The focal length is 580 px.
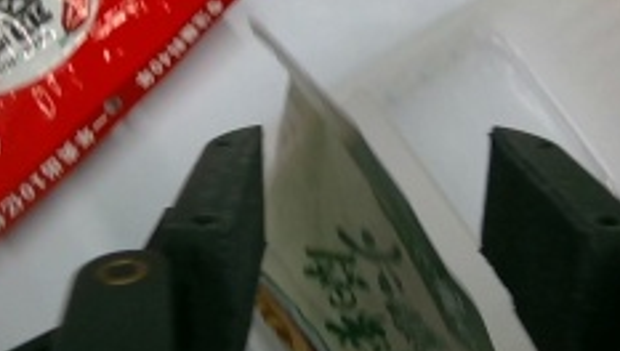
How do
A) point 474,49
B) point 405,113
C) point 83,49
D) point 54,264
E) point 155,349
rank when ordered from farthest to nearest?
1. point 474,49
2. point 405,113
3. point 83,49
4. point 54,264
5. point 155,349

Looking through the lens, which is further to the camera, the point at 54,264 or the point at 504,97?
the point at 504,97

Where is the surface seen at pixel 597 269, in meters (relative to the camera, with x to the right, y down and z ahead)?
(0.035, 0.011, 0.070)

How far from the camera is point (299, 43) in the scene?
296 millimetres

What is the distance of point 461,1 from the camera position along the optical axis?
0.33 metres

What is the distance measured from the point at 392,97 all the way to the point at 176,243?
0.24 meters

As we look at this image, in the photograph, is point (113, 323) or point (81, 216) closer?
point (113, 323)

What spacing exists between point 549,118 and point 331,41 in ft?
0.43

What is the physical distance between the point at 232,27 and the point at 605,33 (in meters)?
0.19

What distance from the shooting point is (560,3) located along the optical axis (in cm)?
28.6

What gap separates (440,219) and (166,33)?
0.524 feet

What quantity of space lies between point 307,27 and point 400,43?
5.2 cm

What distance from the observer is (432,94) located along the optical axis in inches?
12.13

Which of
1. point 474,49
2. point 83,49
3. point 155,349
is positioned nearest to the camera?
point 155,349

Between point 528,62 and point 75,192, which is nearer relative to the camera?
point 75,192

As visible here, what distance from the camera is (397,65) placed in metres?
0.31

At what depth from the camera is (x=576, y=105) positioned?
1.035ft

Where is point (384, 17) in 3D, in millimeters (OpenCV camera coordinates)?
(41, -87, 313)

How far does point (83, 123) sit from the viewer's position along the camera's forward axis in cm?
25.1

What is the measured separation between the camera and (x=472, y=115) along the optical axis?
0.31m

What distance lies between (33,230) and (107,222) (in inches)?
1.15

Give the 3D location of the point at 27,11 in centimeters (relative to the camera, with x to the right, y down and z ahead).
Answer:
(-12.9, -7.5, 26.3)

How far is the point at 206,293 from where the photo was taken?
70 mm
